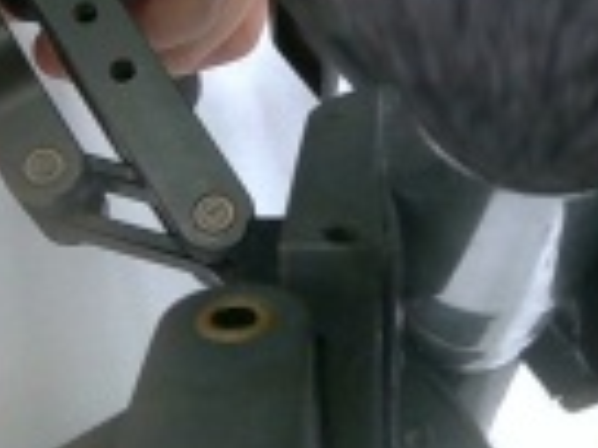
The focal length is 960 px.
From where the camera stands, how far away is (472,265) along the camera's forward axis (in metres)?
0.09

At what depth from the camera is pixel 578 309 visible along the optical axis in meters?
0.10

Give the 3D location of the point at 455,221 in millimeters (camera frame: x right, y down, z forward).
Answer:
(14, 0, 82)

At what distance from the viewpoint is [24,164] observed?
125mm

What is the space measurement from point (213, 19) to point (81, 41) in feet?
0.17

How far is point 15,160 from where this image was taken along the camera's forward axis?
0.408ft

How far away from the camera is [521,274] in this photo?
86 millimetres

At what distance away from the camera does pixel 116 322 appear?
26.3cm

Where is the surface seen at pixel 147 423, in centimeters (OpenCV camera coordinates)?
(-0.9, 1.2, 6.2)

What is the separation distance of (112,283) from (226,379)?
0.685 ft

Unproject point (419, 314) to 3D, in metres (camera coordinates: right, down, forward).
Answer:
(0.012, 0.008, 0.093)

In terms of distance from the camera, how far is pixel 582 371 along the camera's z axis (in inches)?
4.14

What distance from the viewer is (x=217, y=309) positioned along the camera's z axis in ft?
0.24

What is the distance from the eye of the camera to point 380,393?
0.260ft
